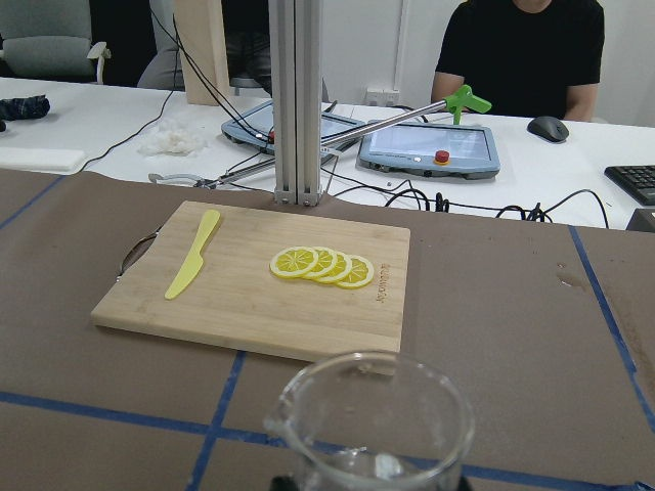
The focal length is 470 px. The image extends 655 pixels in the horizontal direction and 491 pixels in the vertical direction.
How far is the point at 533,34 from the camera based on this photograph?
4.582ft

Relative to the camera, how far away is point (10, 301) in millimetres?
545

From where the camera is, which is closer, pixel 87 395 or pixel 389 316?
pixel 87 395

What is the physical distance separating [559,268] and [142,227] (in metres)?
0.564

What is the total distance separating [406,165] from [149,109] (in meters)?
0.731

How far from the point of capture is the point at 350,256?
588 millimetres

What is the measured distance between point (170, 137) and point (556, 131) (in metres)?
0.929

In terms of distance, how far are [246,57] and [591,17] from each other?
3.456 ft

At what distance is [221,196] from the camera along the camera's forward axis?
71.8 cm

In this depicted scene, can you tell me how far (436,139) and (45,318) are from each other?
0.865m

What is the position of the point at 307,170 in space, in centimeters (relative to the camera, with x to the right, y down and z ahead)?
(-3.0, -10.5, 67.1)

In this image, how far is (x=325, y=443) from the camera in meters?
0.237

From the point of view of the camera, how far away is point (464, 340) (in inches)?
20.14

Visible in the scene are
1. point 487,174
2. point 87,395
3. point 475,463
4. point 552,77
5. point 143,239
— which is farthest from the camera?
point 552,77

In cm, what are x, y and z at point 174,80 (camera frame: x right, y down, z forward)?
(-46.8, -49.7, 143.6)

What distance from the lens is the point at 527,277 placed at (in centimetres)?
59.6

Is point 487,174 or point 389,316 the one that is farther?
point 487,174

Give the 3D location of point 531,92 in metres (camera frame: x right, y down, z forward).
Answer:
(0.628, -0.469, 1.463)

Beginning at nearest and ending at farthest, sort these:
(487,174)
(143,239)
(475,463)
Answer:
(475,463), (143,239), (487,174)

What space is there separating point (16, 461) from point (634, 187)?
3.579ft

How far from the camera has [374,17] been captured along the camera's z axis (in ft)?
7.638

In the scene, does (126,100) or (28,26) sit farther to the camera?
(28,26)

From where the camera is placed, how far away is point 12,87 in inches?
55.02
